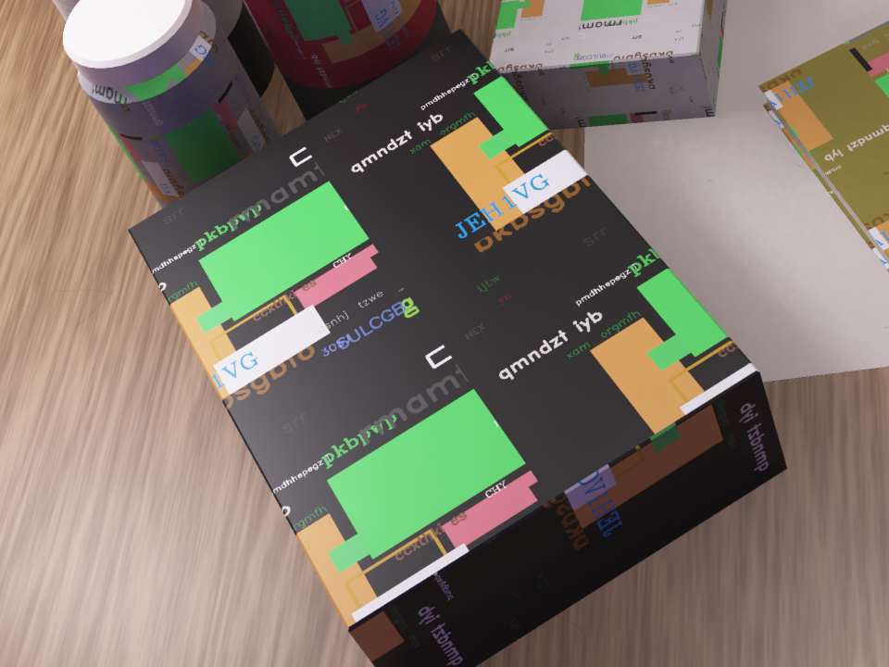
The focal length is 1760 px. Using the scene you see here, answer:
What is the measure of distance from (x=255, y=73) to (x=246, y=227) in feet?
0.499

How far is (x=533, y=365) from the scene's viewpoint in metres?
0.599

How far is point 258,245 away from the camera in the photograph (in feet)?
2.208

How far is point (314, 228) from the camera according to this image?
66.9 centimetres

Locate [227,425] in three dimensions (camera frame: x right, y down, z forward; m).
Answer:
(-0.087, 0.037, 0.707)

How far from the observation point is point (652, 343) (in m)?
0.590

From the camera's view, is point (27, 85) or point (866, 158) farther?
point (27, 85)

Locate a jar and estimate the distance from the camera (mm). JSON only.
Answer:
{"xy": [168, 89], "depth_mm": 701}

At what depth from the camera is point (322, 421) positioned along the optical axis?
613 millimetres

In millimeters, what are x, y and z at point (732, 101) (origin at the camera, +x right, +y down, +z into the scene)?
(119, -96, 727)

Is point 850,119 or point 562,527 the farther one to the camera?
point 850,119

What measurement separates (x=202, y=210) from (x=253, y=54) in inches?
5.46

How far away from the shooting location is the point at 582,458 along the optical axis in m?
0.571

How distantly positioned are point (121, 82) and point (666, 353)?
0.836 ft

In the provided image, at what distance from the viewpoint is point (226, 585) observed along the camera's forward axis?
661mm

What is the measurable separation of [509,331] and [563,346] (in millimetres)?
22

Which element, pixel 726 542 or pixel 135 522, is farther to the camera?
pixel 135 522

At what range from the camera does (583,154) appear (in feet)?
2.412
